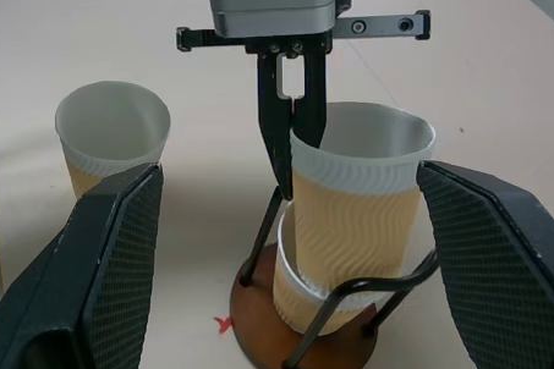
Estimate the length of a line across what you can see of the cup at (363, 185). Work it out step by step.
True size: about 9.1 cm
Endpoints: (363, 103), (363, 276)
Size in the image = 276 - 103 = 173 px
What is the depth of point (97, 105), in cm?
32.9
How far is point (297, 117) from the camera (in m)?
0.239
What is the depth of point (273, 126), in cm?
24.2
